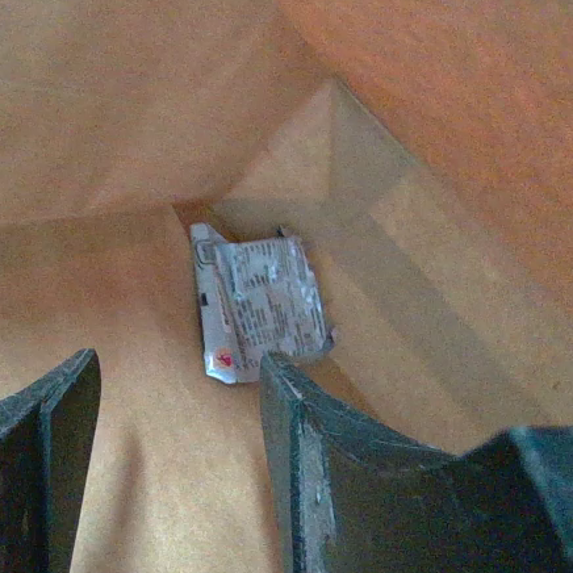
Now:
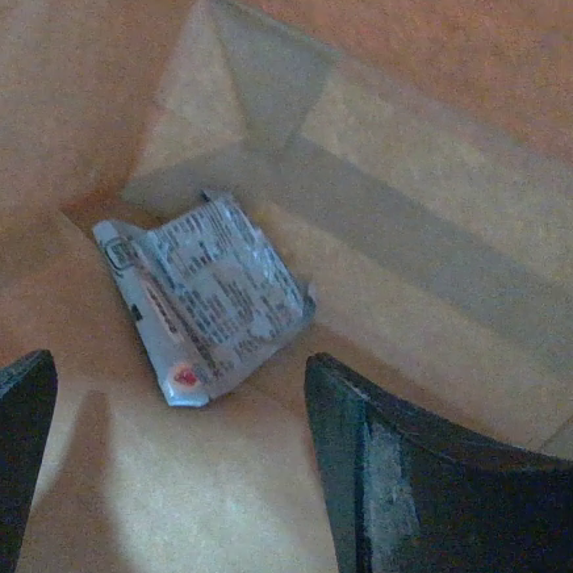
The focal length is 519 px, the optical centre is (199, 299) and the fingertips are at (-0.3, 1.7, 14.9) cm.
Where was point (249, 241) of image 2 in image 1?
[302, 278]
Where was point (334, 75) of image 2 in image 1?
[408, 177]
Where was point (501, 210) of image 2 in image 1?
[498, 319]
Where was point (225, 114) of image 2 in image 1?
[315, 176]
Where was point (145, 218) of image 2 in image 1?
[225, 231]
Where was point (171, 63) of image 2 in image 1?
[288, 123]
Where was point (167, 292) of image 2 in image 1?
[228, 293]
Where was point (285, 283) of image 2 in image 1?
[317, 319]
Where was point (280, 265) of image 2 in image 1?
[318, 304]
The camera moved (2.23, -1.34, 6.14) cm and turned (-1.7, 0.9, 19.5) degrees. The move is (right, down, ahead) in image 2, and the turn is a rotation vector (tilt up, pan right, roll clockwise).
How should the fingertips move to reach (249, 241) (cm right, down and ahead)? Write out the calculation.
Match in image 1: (302, 278)
Lens distortion: small
Corrected for the turn = (302, 278) rotated by (1.7, -0.9, -19.5) degrees = (278, 231)
Parallax in x = 278 - 249 = 29 px
Pixels from centre = 278 - 199 = 79 px
Depth = (focal length * move right - pixels from centre * move ahead) / parallax = (519 * 2.23 - 79 * 6.14) / 29 = (1157.37 - 485.06) / 29 = 672.31 / 29 = 23.2 cm
Right of the camera = (x - centre x) * depth / focal length = (249 - 199) * 23.2 / 519 = 2.2 cm
Down from the camera = (y - centre y) * depth / focal length = (241 - 299) * 23.2 / 519 = -2.6 cm
Offset = (right, down, depth) - fingertips = (2.2, -2.6, 23.2) - (-0.3, 1.7, 14.9) = (2.5, -4.3, 8.3) cm
Between the fingers? no
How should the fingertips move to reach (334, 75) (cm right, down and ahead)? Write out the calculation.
Match in image 1: (408, 177)
Lens distortion: small
Corrected for the turn = (408, 177) rotated by (1.7, -0.9, -19.5) degrees = (345, 100)
Parallax in y = 100 - 75 = 25 px
Pixels from centre = 100 - 299 = -199 px
Depth = (focal length * move down - pixels from centre * move ahead) / parallax = (519 * (-1.34) - (-199) * 6.14) / 25 = (-695.46 - (-1221.86)) / 25 = 526.4 / 25 = 21.1 cm
Right of the camera = (x - centre x) * depth / focal length = (334 - 199) * 21.1 / 519 = 5.5 cm
Down from the camera = (y - centre y) * depth / focal length = (75 - 299) * 21.1 / 519 = -9.1 cm
Offset = (right, down, depth) - fingertips = (5.5, -9.1, 21.1) - (-0.3, 1.7, 14.9) = (5.8, -10.8, 6.2) cm
Between the fingers? no
